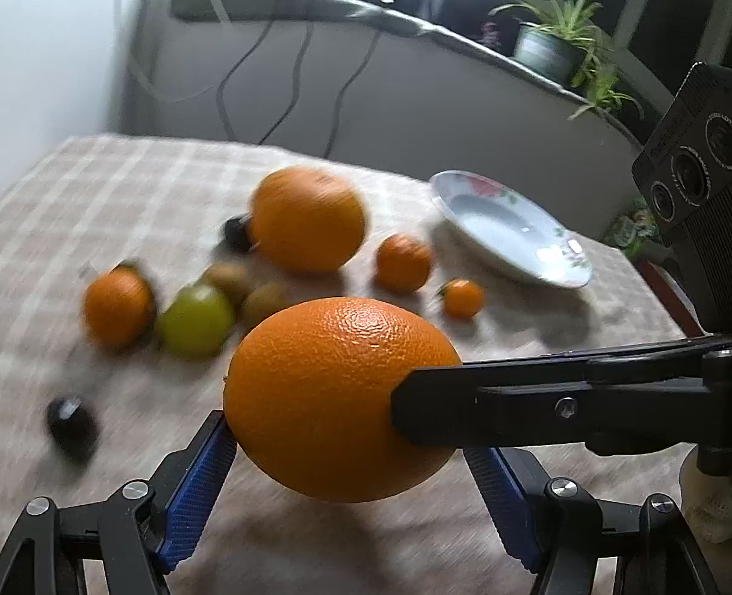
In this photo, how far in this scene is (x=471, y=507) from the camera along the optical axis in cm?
14.7

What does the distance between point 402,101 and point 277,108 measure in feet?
0.72

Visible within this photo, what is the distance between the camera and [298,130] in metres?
0.59

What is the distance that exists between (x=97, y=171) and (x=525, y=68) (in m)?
0.71

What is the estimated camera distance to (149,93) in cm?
48.7

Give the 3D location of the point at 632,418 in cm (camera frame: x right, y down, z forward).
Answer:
(5.3, 2.3, 5.6)

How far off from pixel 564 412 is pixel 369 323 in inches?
2.23

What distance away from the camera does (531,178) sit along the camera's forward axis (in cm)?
74.6

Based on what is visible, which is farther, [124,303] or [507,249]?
[507,249]

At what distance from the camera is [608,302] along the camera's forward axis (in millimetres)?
358

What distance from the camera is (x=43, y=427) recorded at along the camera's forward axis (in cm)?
10.7

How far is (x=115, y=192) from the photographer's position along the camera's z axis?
0.24m

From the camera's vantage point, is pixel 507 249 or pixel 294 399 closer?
pixel 294 399

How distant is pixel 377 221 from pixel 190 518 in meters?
0.27

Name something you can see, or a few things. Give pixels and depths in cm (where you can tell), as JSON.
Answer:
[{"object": "potted plant", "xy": [555, 45], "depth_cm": 56.6}, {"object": "window ledge", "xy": [357, 12]}, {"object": "flowered china plate", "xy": [508, 234], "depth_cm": 36.8}, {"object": "soft checked cloth", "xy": [128, 186], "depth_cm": 24.6}]

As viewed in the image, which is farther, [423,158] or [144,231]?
[423,158]

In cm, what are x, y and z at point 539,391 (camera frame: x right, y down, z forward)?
(3.6, 1.9, 6.9)

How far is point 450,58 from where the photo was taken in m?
0.55
